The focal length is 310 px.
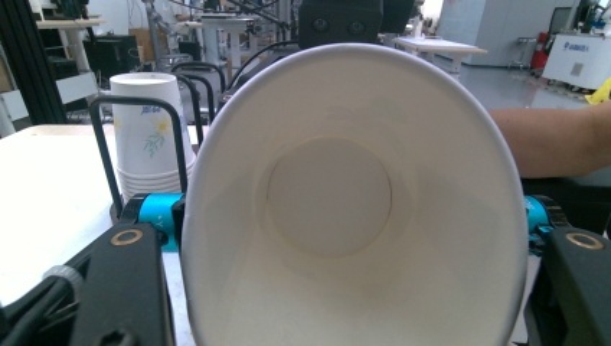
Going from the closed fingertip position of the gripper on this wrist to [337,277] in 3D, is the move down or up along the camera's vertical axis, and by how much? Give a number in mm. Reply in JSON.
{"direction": "down", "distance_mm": 28}

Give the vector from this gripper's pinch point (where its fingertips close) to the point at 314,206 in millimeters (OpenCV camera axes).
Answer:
(-6, 5, 3)

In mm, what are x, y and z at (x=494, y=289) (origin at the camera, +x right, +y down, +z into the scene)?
(44, 27, 72)

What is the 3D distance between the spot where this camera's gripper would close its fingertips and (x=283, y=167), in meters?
0.020

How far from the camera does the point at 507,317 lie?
6.8cm

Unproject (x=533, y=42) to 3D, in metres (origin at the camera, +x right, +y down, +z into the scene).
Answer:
(3.634, -2.080, 4.939)

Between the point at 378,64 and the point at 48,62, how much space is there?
144.1 cm

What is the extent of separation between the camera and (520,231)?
0.228 ft

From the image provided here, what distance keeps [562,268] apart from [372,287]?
0.051 metres

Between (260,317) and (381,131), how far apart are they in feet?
0.209

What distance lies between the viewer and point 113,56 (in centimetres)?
272.6

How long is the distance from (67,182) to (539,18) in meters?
6.378

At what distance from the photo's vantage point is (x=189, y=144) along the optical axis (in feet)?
0.970

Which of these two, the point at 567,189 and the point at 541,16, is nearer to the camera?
the point at 567,189

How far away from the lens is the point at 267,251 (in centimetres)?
10.4

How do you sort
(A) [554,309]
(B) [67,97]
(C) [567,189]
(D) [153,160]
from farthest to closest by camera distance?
(B) [67,97], (C) [567,189], (D) [153,160], (A) [554,309]

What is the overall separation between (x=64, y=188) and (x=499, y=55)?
19.969 feet

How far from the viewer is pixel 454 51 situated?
9.110 ft

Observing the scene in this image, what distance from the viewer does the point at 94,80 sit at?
2.310m

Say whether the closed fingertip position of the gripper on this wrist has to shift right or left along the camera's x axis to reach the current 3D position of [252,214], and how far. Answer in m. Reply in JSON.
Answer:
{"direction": "left", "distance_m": 0.026}

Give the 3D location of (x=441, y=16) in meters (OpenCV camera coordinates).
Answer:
(2.136, -2.460, 4.882)

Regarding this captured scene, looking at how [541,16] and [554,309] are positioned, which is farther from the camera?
[541,16]

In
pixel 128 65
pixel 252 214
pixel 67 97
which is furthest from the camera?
pixel 128 65

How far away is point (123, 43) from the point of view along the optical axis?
2.811 meters

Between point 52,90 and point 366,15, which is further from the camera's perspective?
point 52,90

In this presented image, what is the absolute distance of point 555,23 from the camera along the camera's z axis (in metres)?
4.615

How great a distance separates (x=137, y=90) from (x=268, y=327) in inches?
9.35
